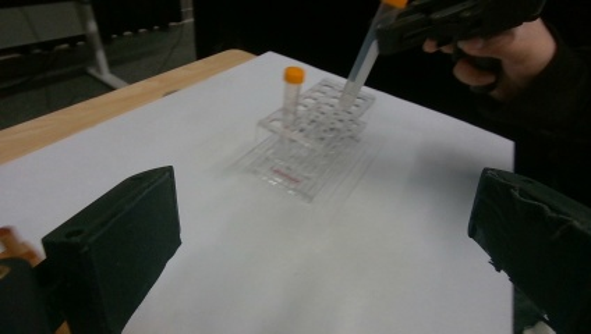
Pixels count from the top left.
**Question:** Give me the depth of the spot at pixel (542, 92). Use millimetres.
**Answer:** approximately 300 millimetres

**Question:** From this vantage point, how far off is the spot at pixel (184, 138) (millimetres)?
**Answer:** approximately 393 millimetres

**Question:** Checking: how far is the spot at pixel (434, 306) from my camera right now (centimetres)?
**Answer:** approximately 26.3 centimetres

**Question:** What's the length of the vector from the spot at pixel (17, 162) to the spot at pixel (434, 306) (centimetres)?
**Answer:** approximately 44.3 centimetres

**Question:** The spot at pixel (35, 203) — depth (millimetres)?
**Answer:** approximately 287 millimetres

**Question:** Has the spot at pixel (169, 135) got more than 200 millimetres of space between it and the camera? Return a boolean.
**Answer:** true

